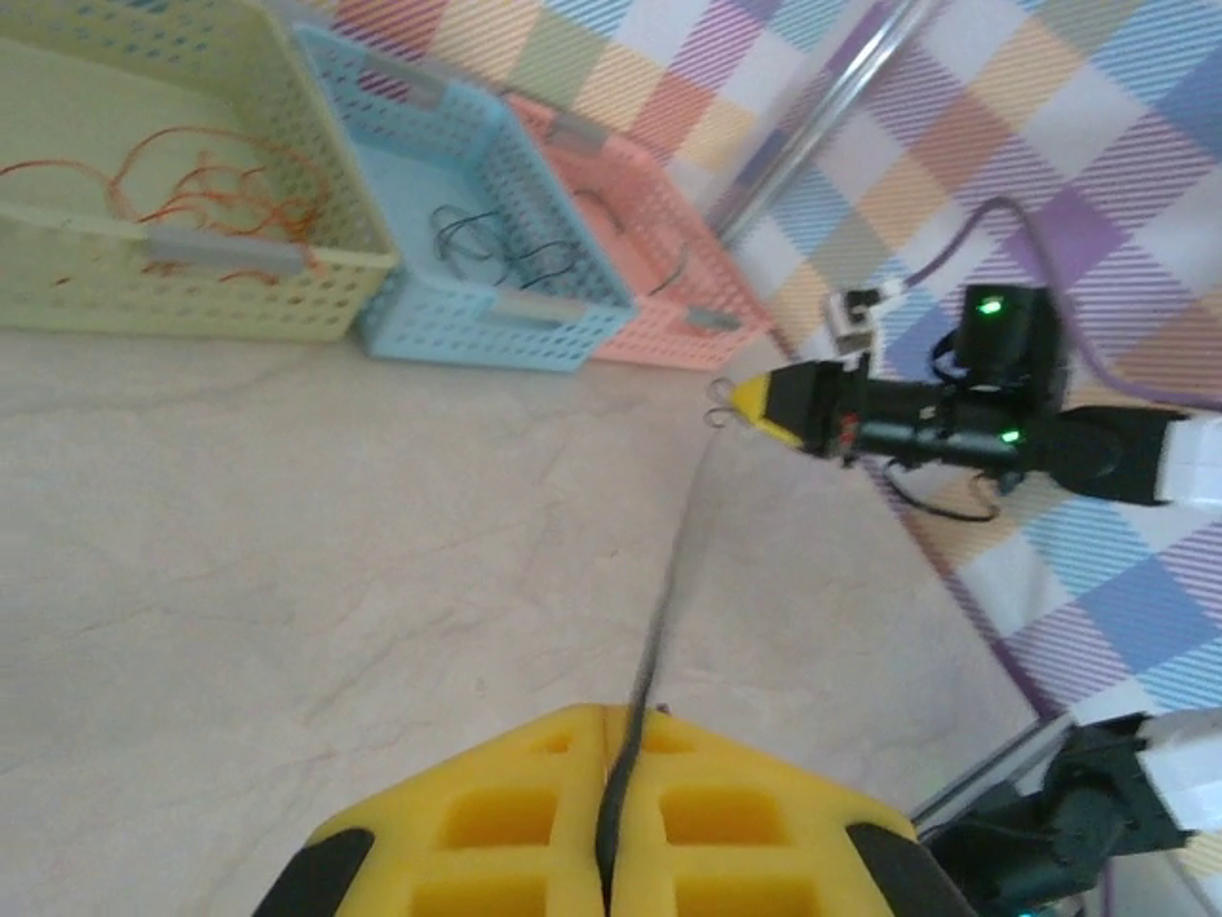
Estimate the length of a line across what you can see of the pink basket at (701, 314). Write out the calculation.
True span ≈ 33.1 cm
Edges: (516, 96), (705, 369)
Span in the image = √((705 − 516)² + (369 − 96)²) = 332 px
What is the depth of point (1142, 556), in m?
0.733
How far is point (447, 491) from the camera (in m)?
0.475
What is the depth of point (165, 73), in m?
0.558
